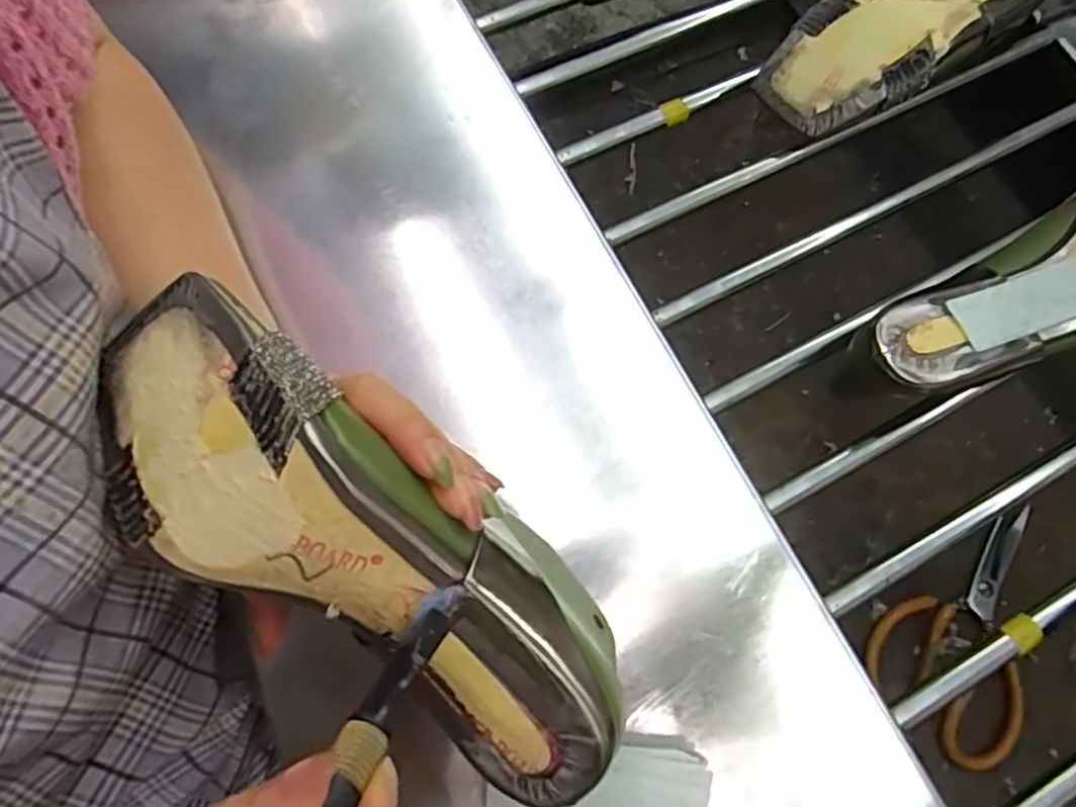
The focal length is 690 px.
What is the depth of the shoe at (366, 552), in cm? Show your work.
Edge pixels: (102, 354), (616, 750)
Physical size parallel to the image plane ≈ 22.0 cm
Apparent size = sqrt((616 - 102)^2 + (750 - 354)^2) = 649 px
Depth = focal length * physical size / apparent size = 690 * 22.0 / 649 = 23.4 cm
